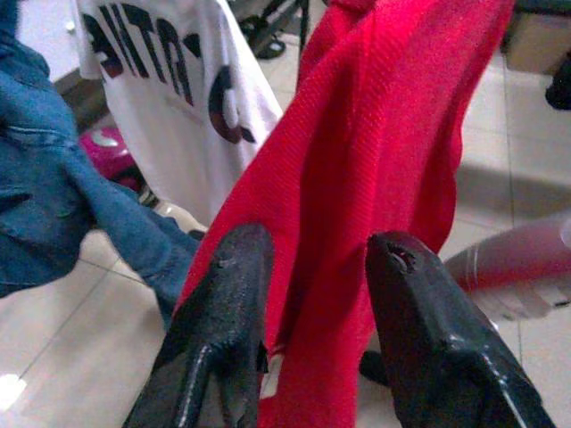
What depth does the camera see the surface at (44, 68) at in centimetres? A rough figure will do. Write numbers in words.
twenty-nine centimetres
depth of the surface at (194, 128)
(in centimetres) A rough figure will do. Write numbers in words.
fifty-five centimetres
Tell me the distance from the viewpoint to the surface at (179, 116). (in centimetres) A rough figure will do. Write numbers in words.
fifty-five centimetres
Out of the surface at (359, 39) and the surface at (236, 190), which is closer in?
the surface at (359, 39)
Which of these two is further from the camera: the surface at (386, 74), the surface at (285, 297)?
the surface at (285, 297)
